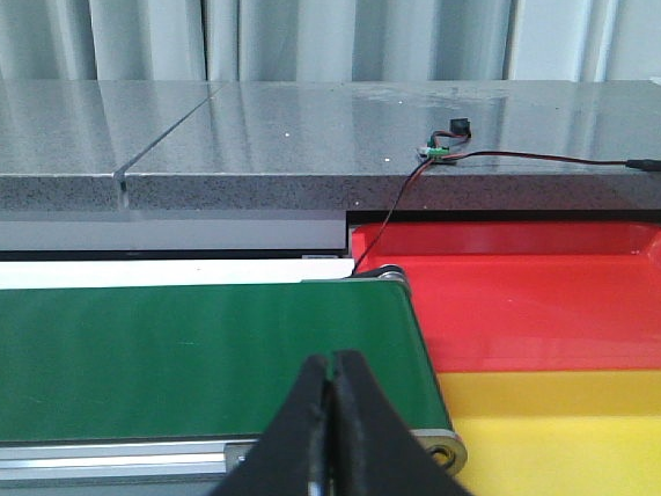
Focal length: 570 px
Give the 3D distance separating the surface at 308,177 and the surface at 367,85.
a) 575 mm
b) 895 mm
a)
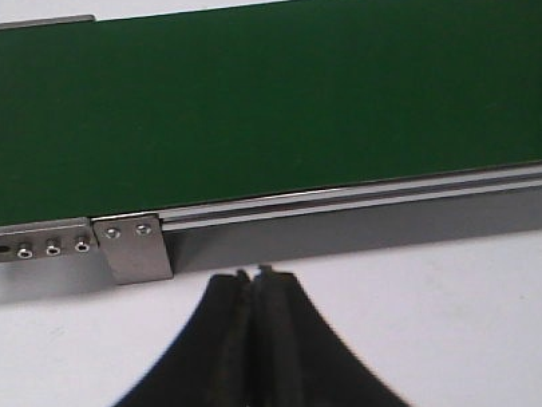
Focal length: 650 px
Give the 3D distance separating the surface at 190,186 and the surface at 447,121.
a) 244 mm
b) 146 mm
b)
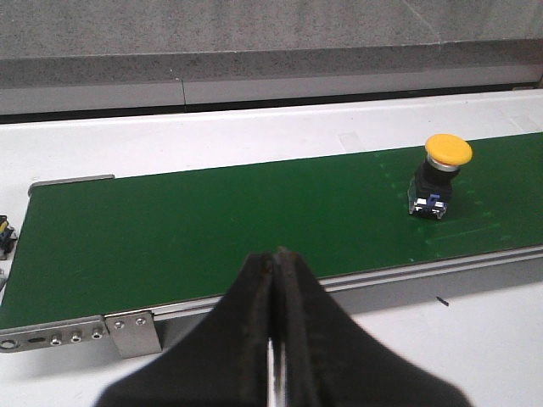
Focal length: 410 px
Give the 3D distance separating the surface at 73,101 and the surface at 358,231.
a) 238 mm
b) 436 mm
b)
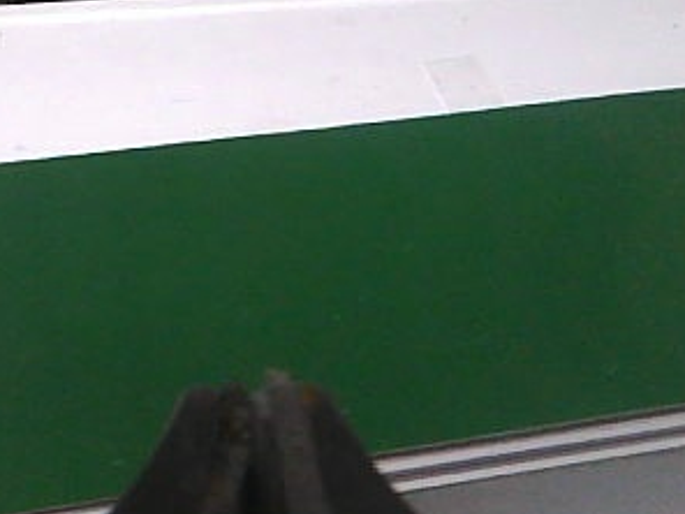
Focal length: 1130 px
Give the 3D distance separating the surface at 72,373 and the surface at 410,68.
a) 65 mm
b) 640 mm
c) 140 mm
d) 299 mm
d)
